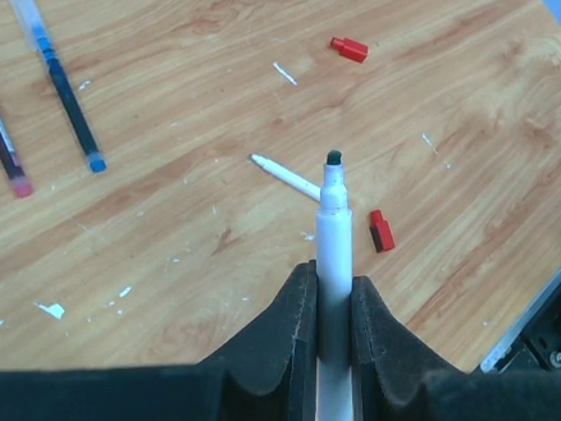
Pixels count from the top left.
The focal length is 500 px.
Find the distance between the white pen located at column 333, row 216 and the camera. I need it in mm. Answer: 119 mm.
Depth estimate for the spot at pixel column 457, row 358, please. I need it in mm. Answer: 392 mm.
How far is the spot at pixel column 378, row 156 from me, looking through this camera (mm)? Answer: 433 mm.
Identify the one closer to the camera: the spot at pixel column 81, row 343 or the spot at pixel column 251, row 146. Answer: The spot at pixel column 81, row 343.
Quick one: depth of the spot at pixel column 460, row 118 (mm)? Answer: 478 mm.
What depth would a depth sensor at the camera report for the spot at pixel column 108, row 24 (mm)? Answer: 395 mm.
